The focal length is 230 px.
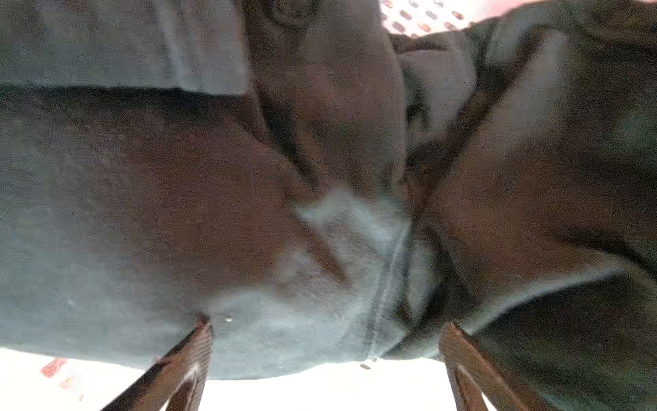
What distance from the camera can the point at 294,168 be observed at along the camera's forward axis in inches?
4.77

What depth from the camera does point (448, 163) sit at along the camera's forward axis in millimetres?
129

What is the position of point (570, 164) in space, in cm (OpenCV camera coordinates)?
(11.0, -1.7, 10.4)

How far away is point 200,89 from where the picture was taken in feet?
0.22

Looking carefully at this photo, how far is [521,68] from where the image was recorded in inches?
4.91

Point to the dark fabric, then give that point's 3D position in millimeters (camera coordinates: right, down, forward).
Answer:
[320,178], at (-3, -13, 123)

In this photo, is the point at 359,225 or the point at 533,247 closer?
the point at 533,247

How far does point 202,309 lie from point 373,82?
0.13 metres

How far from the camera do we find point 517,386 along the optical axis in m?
0.06

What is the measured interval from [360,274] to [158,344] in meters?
0.10

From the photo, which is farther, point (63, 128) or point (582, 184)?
point (582, 184)

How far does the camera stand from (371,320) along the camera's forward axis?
135mm

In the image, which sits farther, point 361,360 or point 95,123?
point 361,360

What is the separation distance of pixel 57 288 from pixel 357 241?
0.397 feet

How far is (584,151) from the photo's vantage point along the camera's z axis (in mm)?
103

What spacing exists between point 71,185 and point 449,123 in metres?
0.16

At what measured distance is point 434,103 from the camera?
0.431 feet

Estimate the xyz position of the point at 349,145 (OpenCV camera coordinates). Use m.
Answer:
(0.013, -0.030, 0.126)
